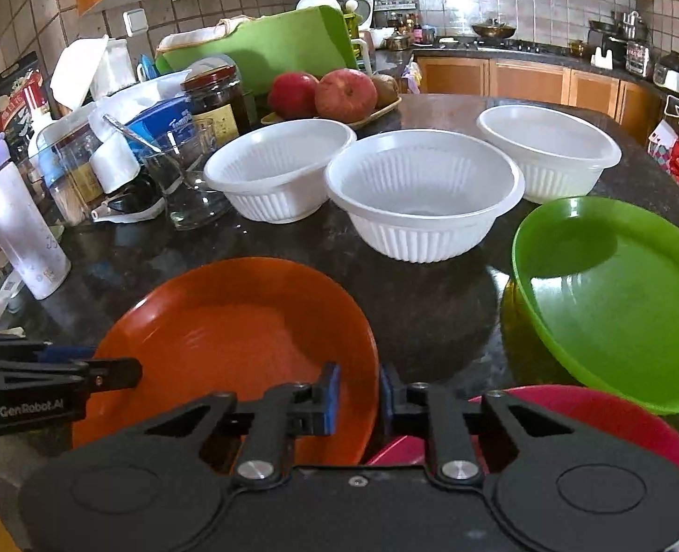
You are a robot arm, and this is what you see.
the spot at pixel 442,206 depth beyond the spot at pixel 480,359 (millimetres)	97
the spot at pixel 223,59 depth beyond the spot at pixel 296,207 (millimetres)	210
the spot at pixel 301,176 depth beyond the spot at pixel 202,386 (millimetres)	48
the spot at pixel 223,59 to the spot at pixel 301,176 dist (millimetres)	408
depth of the spot at pixel 523,307 (millimetres)	167
the spot at pixel 523,307–the spot at pixel 202,386 distance (millimetres)	183
line length the spot at pixel 442,206 to the spot at pixel 296,207 (millimetres)	114
